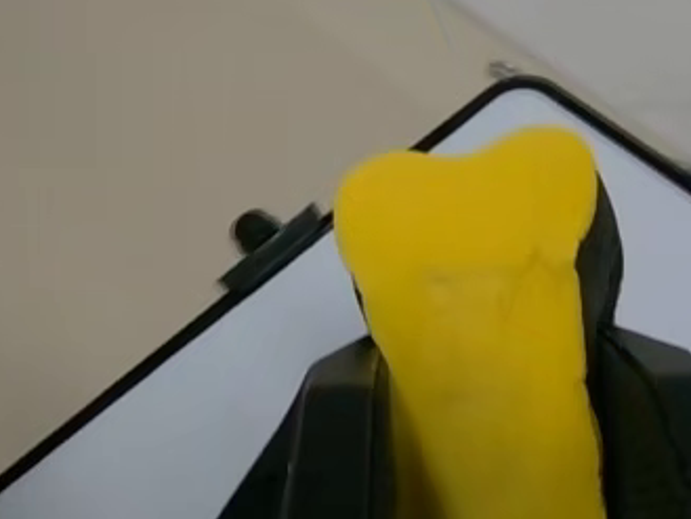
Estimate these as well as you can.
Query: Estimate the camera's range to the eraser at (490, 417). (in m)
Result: 0.084 metres
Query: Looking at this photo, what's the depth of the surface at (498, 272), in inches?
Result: 3.4 inches
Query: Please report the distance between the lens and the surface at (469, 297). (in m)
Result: 0.087 metres
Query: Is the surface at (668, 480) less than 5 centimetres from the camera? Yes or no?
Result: no
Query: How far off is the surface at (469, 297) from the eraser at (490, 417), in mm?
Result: 13 millimetres
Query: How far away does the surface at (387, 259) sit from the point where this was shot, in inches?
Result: 3.6 inches
